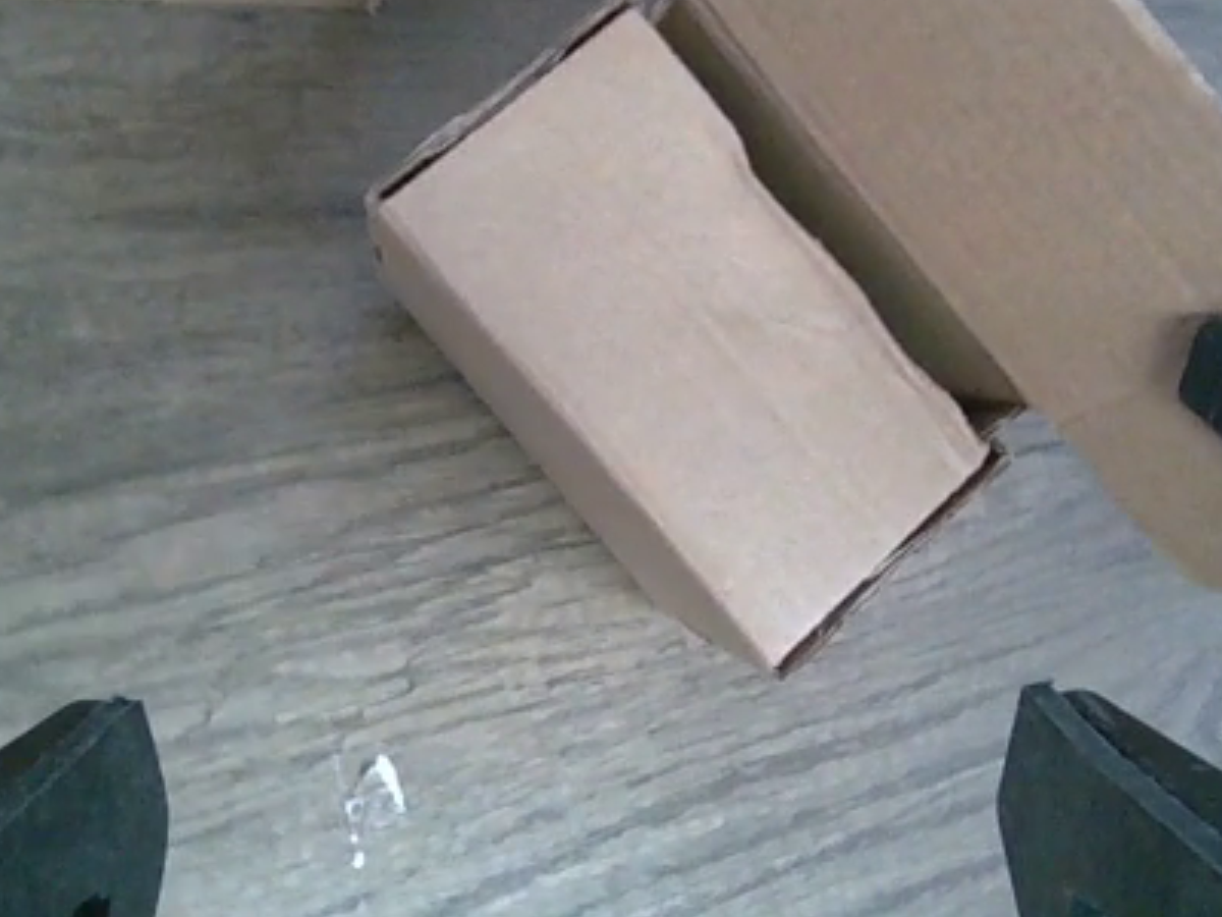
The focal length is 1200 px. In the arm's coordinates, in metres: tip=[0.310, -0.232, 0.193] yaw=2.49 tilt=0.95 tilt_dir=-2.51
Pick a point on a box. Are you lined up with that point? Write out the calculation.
Box: pixel (936, 65)
Where the gripper would land if it went straight down: (263, 865)
Error right in the picture ≈ 0.070 m
Error up in the picture ≈ 0.109 m
Picture right, in the arm's axes = (cos(yaw), sin(yaw)) = (cos(2.49), sin(2.49)) = (-0.795, 0.606)
Picture up, in the arm's axes = (-sin(yaw), cos(yaw)) = (-0.606, -0.795)
Move = error right · picture right + error up · picture up = 0.070 · (-0.795, 0.606) + 0.109 · (-0.606, -0.795) = (-0.122, -0.044) m
Goal = tip + move = (0.310, -0.232) + (-0.122, -0.044) = (0.188, -0.276) m
Distance to move = √((-0.122)² + (-0.044)²) = 0.130 m
Lined up (within 0.02 m)? 0.130 ≥ 0.02, so no
